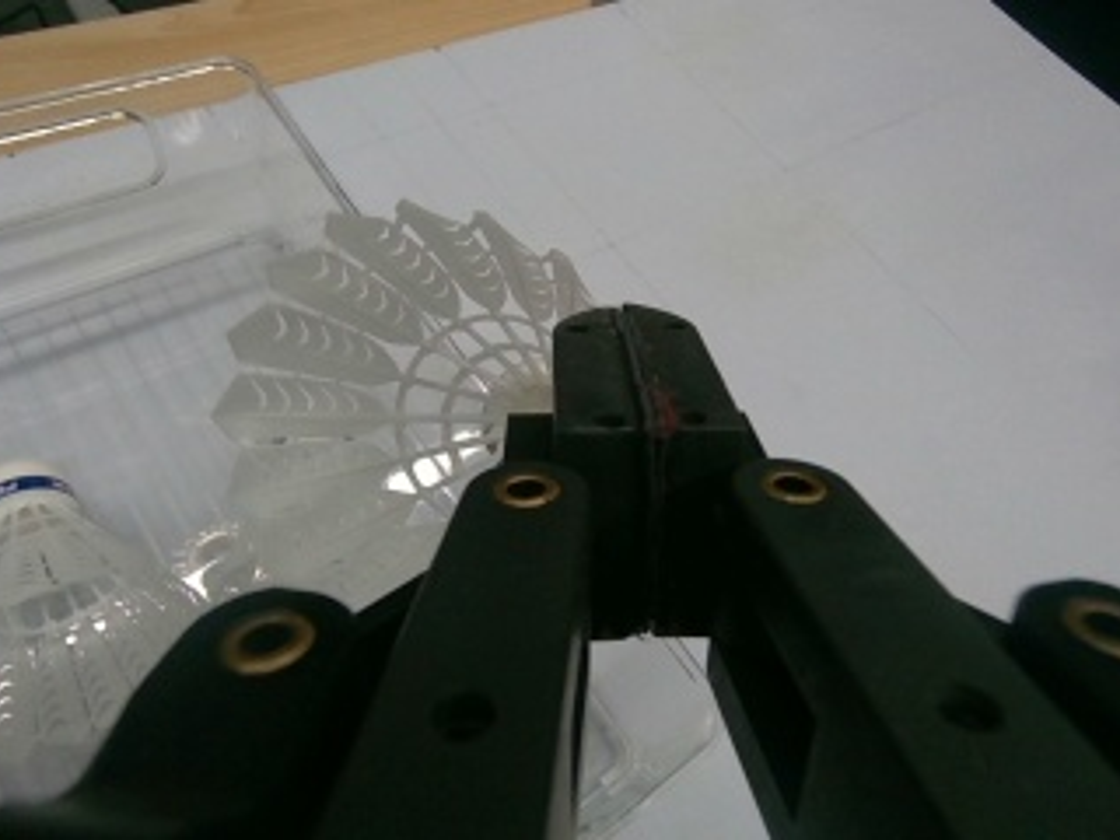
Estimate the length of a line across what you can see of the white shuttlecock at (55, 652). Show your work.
Real size ≈ 6.3 cm
Edges: (24, 757), (94, 522)
Size in pixels = √((94 − 24)² + (757 − 522)²) = 245 px
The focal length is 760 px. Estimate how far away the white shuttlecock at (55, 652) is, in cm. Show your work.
Distance from the camera = focal length × real size / size in pixels = 760 × 6.3 / 245 = 19.5 cm
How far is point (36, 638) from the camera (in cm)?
19.9
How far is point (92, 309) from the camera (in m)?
0.277
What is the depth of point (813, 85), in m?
0.448
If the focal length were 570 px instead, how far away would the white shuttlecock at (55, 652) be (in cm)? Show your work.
Distance from the camera = focal length × real size / size in pixels = 570 × 6.3 / 245 = 14.7 cm
